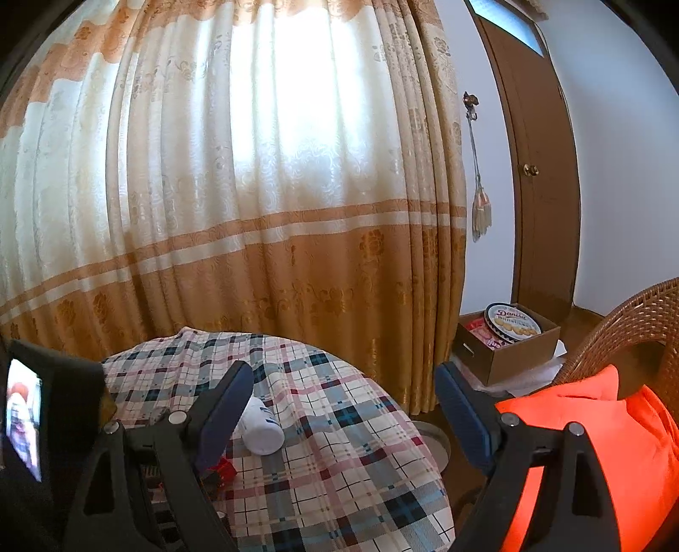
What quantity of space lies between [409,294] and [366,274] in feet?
0.449

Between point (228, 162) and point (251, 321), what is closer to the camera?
point (228, 162)

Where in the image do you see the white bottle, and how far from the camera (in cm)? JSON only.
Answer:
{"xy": [263, 431], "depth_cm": 18.5}

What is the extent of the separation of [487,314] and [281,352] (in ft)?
2.608

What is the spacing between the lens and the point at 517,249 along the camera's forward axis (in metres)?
1.008

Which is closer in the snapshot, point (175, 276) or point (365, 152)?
point (175, 276)

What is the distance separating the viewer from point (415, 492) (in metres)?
0.137

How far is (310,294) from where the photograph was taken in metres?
0.692

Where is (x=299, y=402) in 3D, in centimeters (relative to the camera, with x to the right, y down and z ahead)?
(-4.3, 11.0, 24.3)

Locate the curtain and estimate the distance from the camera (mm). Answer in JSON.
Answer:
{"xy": [255, 212], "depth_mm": 558}

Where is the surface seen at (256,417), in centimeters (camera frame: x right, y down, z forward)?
(-7.3, 10.6, 19.5)

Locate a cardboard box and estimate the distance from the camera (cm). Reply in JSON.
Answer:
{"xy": [514, 361], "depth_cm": 69.1}

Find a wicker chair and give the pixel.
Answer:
(637, 314)

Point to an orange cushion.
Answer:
(594, 433)

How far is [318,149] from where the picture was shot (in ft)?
1.916

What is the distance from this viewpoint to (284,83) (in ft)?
1.639

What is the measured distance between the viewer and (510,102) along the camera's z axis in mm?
788

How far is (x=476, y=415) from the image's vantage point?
7.1 cm

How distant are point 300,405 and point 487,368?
2.251ft

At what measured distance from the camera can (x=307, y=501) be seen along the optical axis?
142 millimetres

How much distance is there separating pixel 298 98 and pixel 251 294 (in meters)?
0.511

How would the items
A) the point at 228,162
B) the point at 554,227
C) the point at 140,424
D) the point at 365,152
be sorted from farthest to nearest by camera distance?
the point at 554,227
the point at 365,152
the point at 228,162
the point at 140,424
